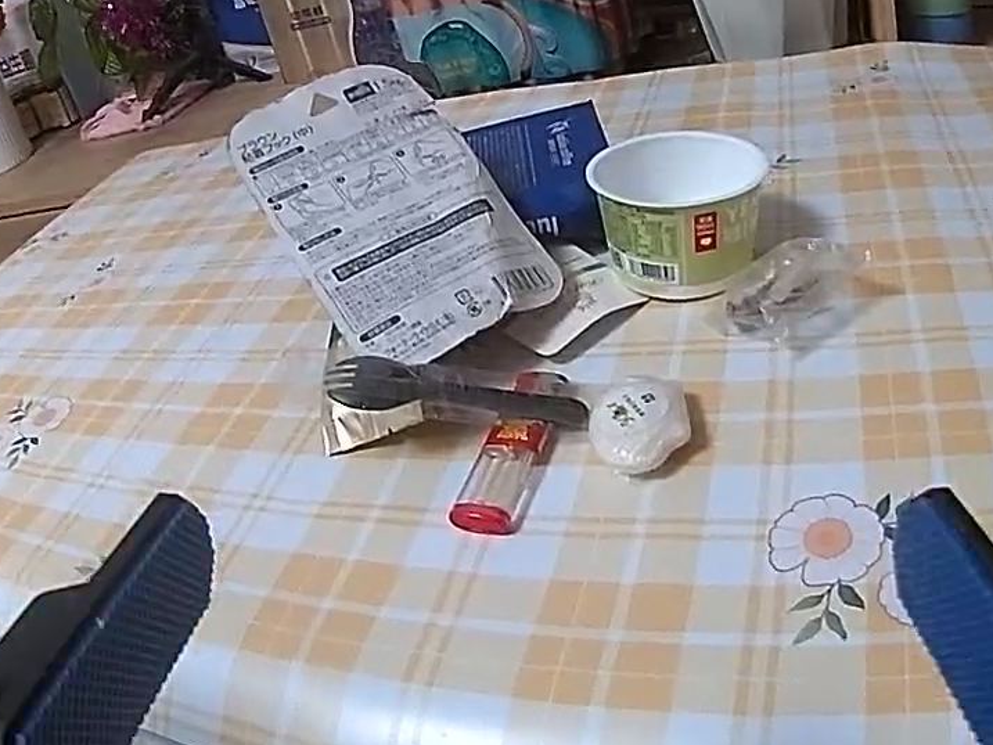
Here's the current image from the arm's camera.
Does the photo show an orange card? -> no
Is a green paper cup in the frame? -> yes
What's the depth of the white printed packet seen at [391, 223] in this frame? Don't guess: give "missing" if it isn't shown. -> 388 millimeters
what depth is the dark plastic fork at
Don't guess: give "missing" if it isn't shown. -> 336 millimeters
